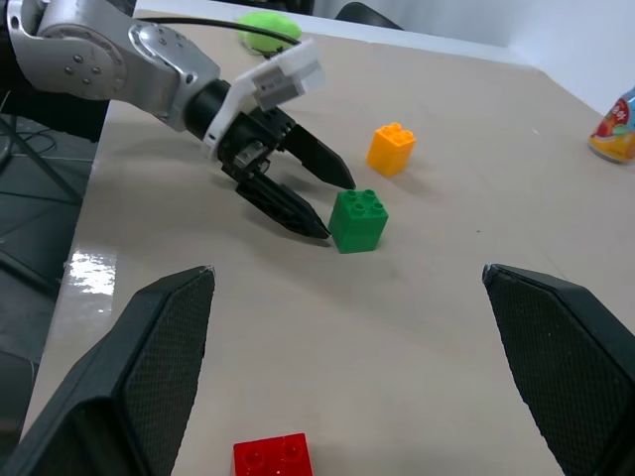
- How far into the scene is the point at x=80, y=37, counting from the camera?
1. 23.4cm
2. 45.4cm
- 1
- What is the depth value of the point at x=85, y=296?
1. 23.1cm
2. 47.8cm
3. 204.7cm
4. 98.9cm
- 1
- Guess how far the point at x=431, y=163 is from the lens.
1. 77.4cm
2. 12.3cm
3. 41.9cm
4. 22.6cm
- 3
- I'd like the distance from the camera to the point at x=482, y=180.
1. 41.4cm
2. 66.2cm
- 1
- Camera distance of the point at x=261, y=268?
1. 43.5cm
2. 26.9cm
3. 70.2cm
- 2
